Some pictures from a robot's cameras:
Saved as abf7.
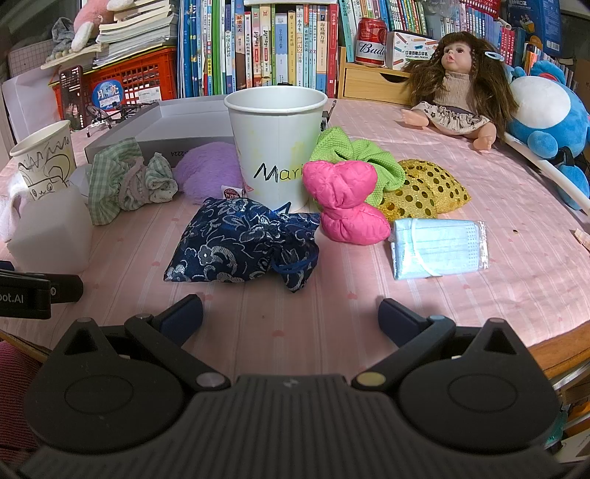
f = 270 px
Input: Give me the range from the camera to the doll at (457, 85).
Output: 38.1 centimetres
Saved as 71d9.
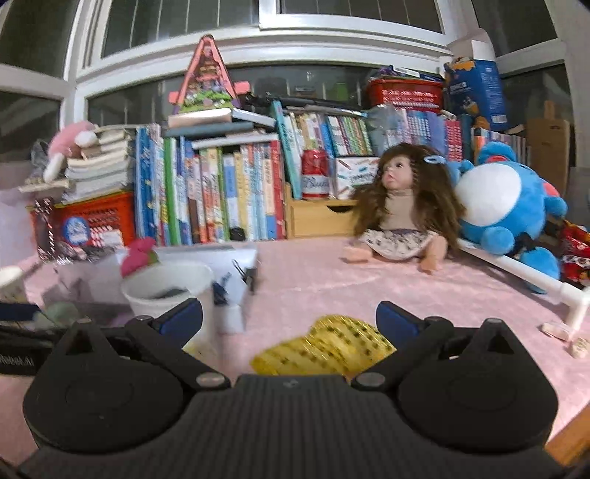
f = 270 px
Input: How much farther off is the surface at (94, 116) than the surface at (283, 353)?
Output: 54.9 centimetres
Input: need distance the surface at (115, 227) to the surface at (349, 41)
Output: 83.8 centimetres
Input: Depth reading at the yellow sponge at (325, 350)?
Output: 19.4 centimetres
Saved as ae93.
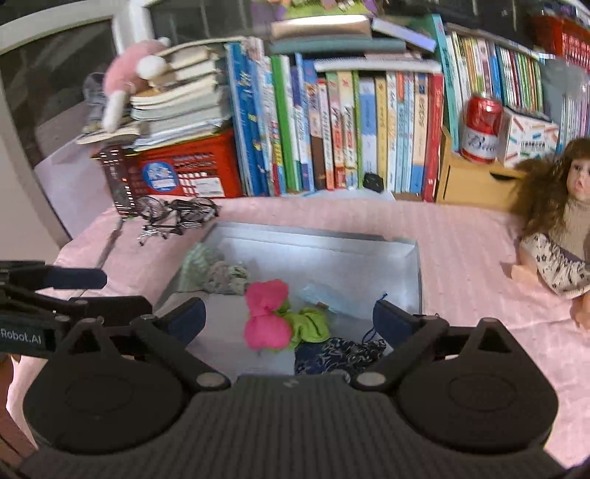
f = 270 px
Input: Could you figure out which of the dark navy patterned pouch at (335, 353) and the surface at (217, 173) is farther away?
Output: the surface at (217, 173)
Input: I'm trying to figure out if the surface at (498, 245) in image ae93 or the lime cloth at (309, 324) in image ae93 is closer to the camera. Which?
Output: the lime cloth at (309, 324) in image ae93
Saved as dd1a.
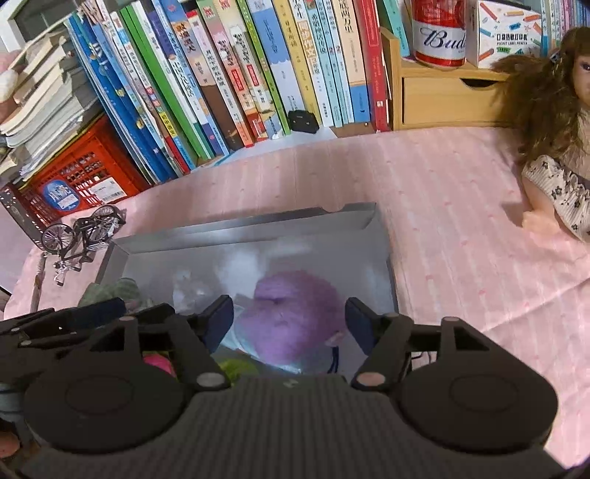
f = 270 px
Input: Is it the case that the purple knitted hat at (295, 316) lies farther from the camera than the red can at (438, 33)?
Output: nope
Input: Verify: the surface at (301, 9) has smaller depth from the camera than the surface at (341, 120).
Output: yep
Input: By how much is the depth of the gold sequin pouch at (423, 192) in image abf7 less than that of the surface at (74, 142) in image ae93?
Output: 27.0 centimetres
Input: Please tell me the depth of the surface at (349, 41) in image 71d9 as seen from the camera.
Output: 67.8 centimetres
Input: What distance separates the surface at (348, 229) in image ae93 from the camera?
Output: 42.0 centimetres
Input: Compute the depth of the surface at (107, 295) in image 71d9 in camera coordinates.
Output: 27.8 centimetres
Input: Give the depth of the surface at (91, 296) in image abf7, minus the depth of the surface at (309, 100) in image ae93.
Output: -26.8 centimetres
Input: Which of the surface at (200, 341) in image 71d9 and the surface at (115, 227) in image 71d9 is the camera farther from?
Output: the surface at (115, 227) in image 71d9
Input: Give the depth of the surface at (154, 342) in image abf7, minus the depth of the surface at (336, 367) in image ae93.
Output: -13.8 centimetres
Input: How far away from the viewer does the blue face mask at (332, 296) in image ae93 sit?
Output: 31.6 centimetres
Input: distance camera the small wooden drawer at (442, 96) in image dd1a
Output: 27.2 centimetres
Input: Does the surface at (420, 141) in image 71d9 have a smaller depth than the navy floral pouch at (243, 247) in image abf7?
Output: nope
